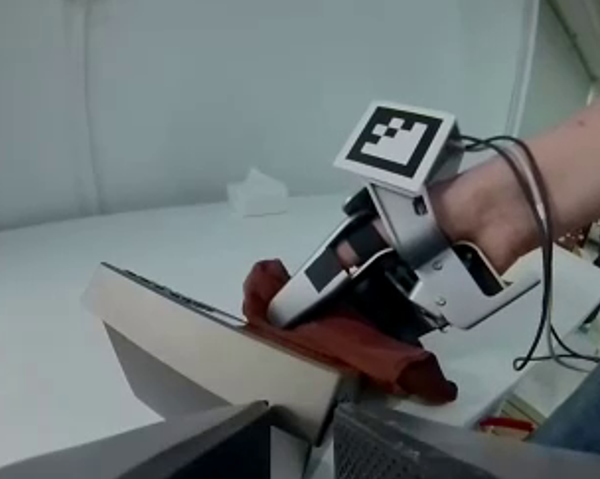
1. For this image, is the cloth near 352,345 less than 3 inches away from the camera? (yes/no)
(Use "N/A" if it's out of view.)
No.
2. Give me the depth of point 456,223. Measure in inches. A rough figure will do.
7 inches.
